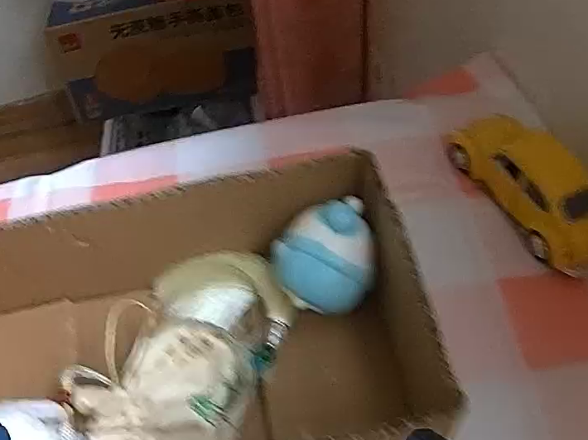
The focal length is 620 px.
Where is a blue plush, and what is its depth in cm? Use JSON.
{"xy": [326, 260], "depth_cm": 26.6}
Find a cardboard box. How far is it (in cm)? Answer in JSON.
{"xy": [429, 333], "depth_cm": 22.1}
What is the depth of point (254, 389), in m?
0.28
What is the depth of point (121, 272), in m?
0.31
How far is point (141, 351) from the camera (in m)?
0.27
